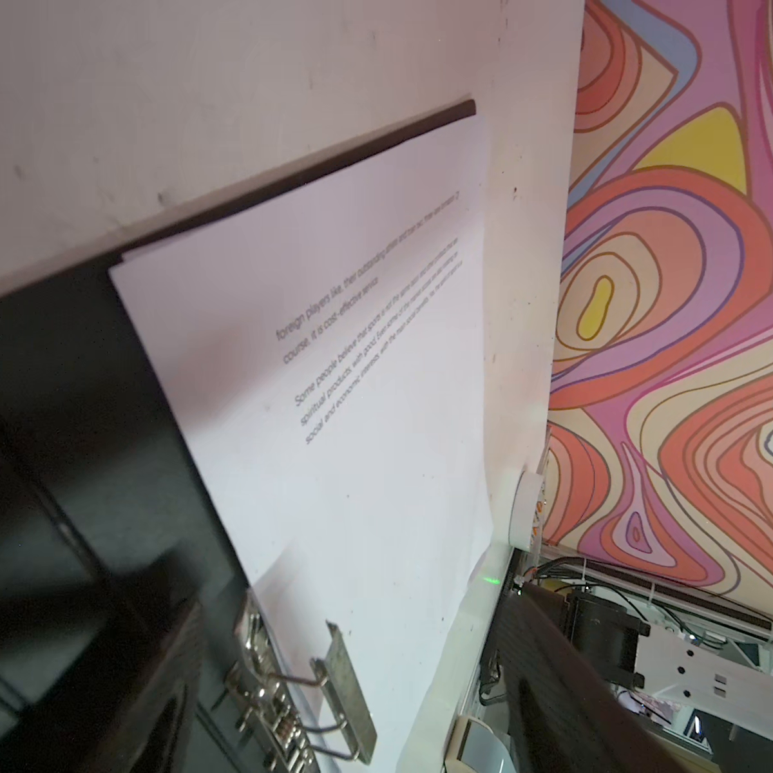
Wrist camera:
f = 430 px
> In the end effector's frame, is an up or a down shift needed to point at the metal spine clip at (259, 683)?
down
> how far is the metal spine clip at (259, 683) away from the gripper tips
around 2.2 inches
